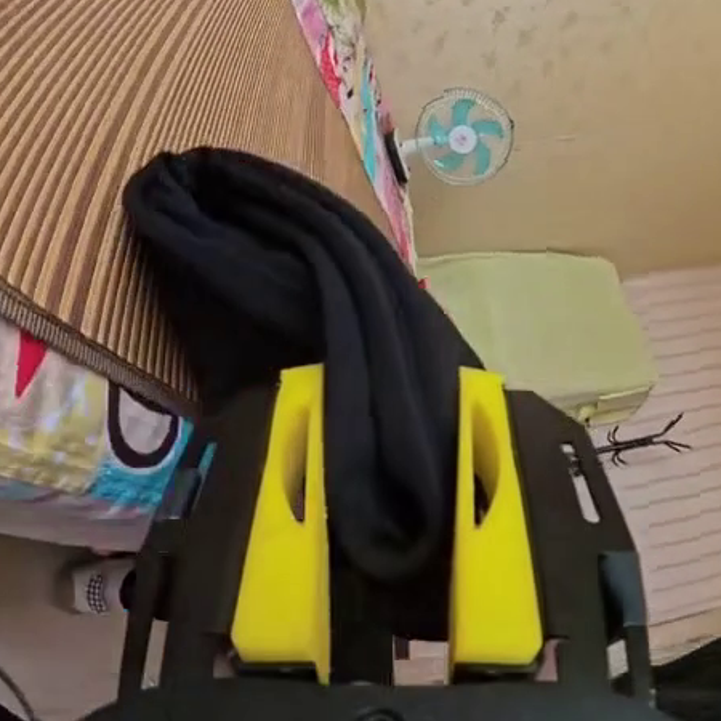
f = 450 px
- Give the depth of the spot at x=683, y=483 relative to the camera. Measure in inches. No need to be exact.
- Looks like 77 in.
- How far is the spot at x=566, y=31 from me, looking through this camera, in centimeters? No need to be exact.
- Roughly 131 cm.
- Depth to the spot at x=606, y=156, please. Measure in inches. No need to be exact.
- Somewhere near 71 in.
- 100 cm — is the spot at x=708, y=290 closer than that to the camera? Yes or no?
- no
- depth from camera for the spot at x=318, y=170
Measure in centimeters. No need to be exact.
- 70 cm from the camera.
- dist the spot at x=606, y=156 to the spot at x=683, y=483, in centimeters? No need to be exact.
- Looks like 174 cm.
